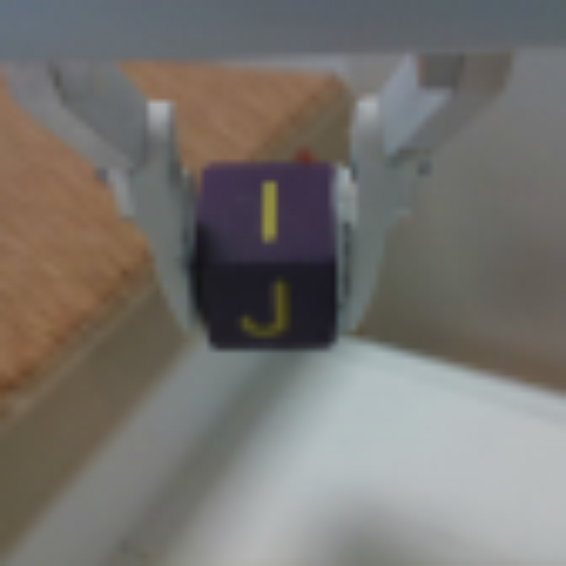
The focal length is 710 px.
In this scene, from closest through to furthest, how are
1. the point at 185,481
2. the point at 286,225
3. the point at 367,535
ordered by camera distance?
1. the point at 286,225
2. the point at 367,535
3. the point at 185,481

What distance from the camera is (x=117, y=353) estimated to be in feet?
0.739

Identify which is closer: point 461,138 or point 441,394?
point 441,394

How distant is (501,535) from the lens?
26.6cm

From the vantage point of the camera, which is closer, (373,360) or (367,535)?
(367,535)

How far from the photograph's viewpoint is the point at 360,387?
0.326 meters

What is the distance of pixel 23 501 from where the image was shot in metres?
0.199

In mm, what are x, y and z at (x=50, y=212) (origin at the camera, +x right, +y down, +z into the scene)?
(-89, -27, 265)

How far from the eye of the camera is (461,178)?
37.0cm

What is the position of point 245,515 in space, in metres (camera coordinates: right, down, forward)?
(-0.017, 0.092, 0.283)

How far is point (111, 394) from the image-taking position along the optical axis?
0.225 meters

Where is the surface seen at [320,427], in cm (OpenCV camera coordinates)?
(1.3, 6.3, 31.1)

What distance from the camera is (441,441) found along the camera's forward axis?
0.982ft

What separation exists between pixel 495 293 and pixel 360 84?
0.144 meters

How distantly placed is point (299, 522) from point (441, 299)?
0.186 metres

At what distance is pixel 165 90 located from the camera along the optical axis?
1.140 feet

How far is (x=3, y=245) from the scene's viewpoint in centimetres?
24.9

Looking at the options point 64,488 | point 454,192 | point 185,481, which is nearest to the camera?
point 64,488

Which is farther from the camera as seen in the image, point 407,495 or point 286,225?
point 407,495

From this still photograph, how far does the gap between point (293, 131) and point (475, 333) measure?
187mm

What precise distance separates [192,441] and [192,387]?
2.6 cm

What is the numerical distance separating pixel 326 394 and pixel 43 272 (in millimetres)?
145

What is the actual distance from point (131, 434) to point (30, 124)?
16.1 centimetres
